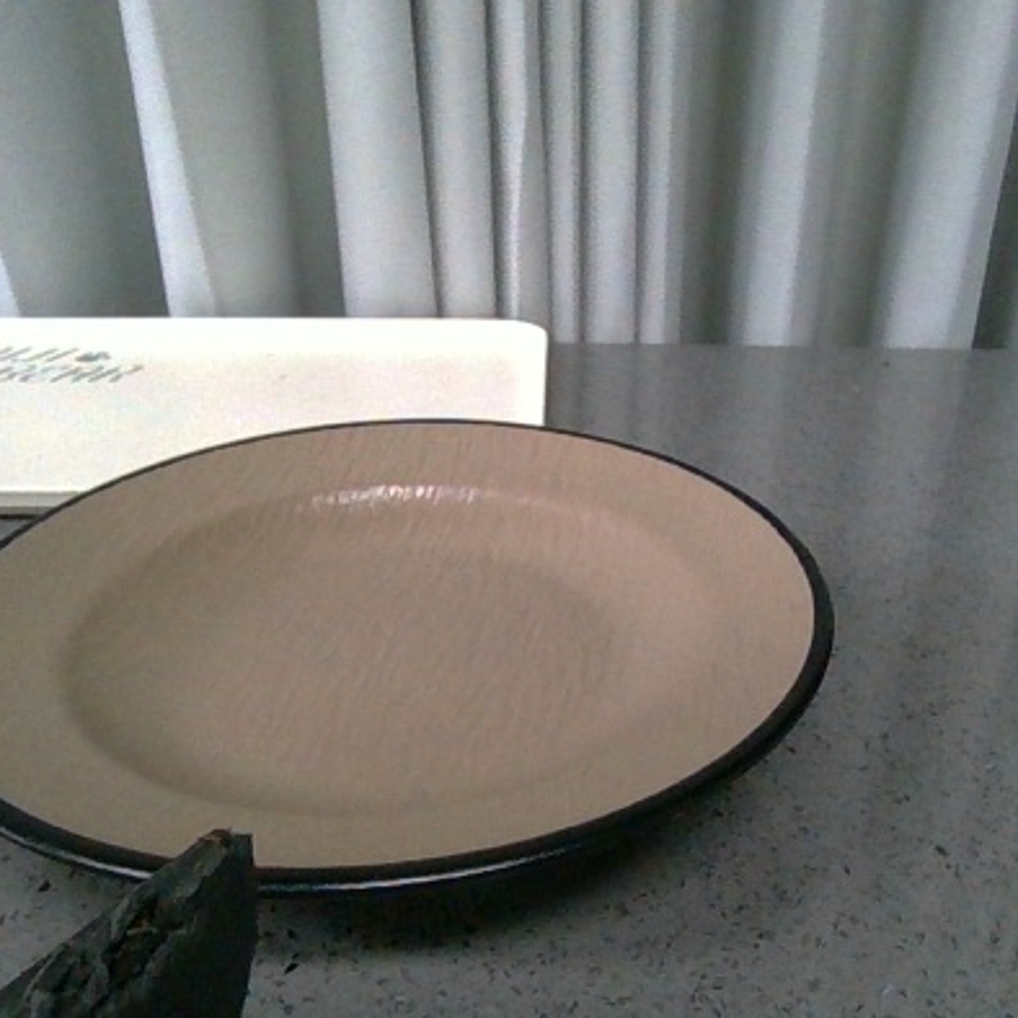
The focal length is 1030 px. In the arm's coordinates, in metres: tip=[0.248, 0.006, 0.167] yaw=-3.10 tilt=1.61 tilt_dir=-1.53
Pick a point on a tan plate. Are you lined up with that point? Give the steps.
Tan plate: pixel (406, 652)
Spot straight below the gripper: below the image
Error right in the image ≈ -0.056 m
Error up in the image ≈ 0.180 m
Image right, in the arm's axes = (cos(yaw), sin(yaw)) = (cos(-3.10), sin(-3.10)) = (-0.999, -0.042)
Image up, in the arm's axes = (-sin(yaw), cos(yaw)) = (0.042, -0.999)
Move = error right * image right + error up * image up = -0.056 * (-0.999, -0.042) + 0.180 * (0.042, -0.999) = (0.064, -0.177) m
New position = tip + move = (0.248, 0.006) + (0.064, -0.177) = (0.312, -0.171) m
Distance to move = sqrt(0.064^2 + (-0.177)^2) = 0.188 m
Lined up (within 0.02 m)? 0.188 >= 0.02, so no
